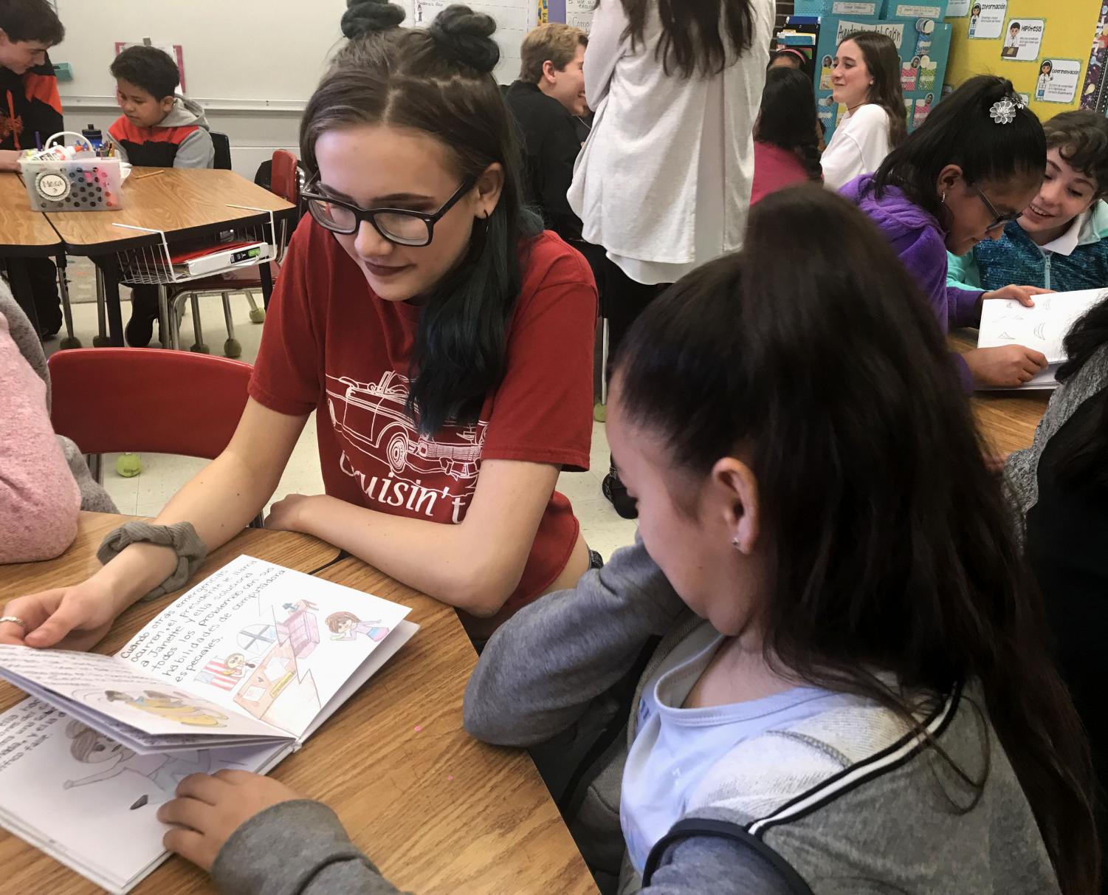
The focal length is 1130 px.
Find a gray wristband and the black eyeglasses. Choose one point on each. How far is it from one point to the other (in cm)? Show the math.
Gray wristband: pixel (161, 538), depth ≈ 102.1 cm
Black eyeglasses: pixel (380, 218), depth ≈ 105.1 cm
Gap across the image ≈ 35.4 cm
Depth gap = 105.1 - 102.1 = 3.0 cm
Straight-line distance = √(gap across the image² + depth gap²) = √(35.4² + 3.0²) = 35.5 cm
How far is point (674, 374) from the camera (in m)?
0.747
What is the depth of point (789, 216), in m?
0.720
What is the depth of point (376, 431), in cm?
117.0
